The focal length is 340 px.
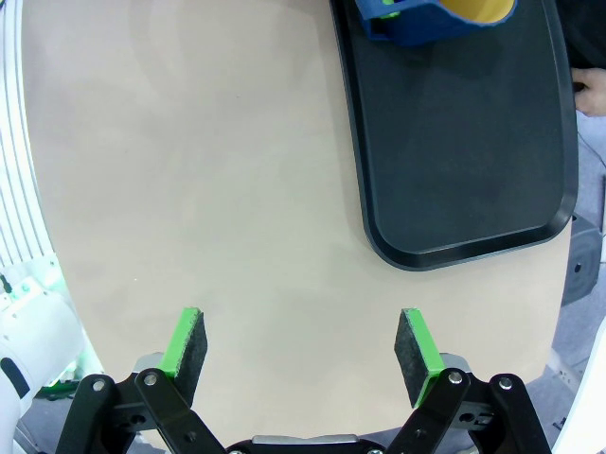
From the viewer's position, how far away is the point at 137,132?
280 millimetres

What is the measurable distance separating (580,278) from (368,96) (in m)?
1.16

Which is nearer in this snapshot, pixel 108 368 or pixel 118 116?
pixel 118 116

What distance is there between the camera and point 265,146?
291 millimetres

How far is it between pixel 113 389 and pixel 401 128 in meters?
0.29

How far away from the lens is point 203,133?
0.28 m

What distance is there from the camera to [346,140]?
0.29m

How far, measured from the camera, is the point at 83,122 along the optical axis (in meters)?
0.27

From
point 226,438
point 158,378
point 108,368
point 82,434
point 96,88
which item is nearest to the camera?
point 82,434

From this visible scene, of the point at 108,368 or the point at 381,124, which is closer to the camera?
the point at 381,124

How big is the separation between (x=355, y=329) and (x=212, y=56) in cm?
30.2

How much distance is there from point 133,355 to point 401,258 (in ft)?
1.03

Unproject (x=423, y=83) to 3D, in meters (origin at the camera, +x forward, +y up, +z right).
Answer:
(0.278, 0.138, 0.109)

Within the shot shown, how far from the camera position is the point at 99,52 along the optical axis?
253mm

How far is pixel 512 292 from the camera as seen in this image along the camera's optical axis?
0.35m

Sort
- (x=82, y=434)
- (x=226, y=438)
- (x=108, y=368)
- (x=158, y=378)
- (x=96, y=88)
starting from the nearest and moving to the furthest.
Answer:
1. (x=82, y=434)
2. (x=158, y=378)
3. (x=96, y=88)
4. (x=108, y=368)
5. (x=226, y=438)

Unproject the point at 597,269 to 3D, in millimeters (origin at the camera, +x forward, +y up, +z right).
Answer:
(918, -125, 1078)

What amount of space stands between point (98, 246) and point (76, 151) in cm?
9.9

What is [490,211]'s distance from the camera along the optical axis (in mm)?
317

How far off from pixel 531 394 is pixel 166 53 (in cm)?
231.3

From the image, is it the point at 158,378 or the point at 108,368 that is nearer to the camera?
the point at 158,378

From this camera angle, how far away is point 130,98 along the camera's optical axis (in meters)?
0.27

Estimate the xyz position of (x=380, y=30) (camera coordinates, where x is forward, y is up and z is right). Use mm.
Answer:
(258, 179, 67)
